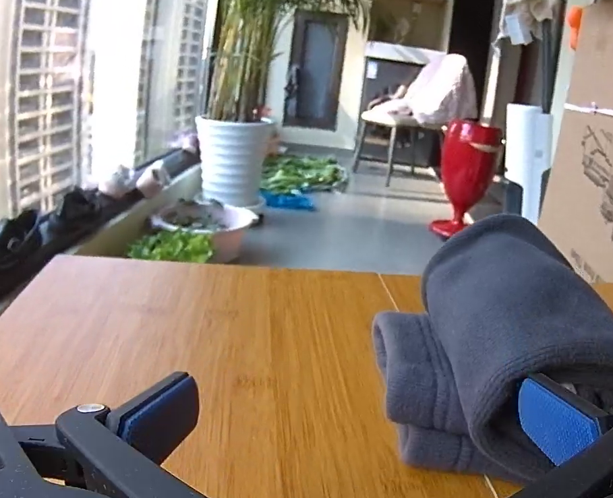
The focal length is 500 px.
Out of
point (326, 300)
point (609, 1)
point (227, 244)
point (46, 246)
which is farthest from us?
point (227, 244)

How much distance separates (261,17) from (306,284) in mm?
1733

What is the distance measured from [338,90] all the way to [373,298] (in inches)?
142.52

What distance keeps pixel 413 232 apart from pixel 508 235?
201.9 centimetres

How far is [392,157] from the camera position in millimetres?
3108

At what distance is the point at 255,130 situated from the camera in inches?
74.31

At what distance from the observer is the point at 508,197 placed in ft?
4.578

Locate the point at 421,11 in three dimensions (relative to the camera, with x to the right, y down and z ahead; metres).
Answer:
(0.905, -1.966, 3.764)

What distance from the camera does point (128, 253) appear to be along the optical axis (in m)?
1.310

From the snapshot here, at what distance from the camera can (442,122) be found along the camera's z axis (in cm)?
290.7

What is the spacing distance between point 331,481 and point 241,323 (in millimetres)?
136

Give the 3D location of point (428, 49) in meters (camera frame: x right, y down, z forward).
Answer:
(0.873, -1.475, 3.447)

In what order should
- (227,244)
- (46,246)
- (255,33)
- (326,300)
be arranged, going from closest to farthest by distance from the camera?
(326,300), (46,246), (227,244), (255,33)

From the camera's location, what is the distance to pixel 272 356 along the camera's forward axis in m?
0.273

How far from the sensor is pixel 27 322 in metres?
0.274

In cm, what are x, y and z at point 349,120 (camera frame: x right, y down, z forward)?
(31.7, -97.1, 374.8)

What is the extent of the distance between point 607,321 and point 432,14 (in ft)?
13.705

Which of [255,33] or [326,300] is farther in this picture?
[255,33]

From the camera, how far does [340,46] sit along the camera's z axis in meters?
3.646

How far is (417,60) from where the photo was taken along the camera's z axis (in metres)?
3.489

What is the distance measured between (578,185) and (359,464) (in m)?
0.751

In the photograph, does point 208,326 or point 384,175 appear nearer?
point 208,326

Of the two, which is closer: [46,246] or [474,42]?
[46,246]
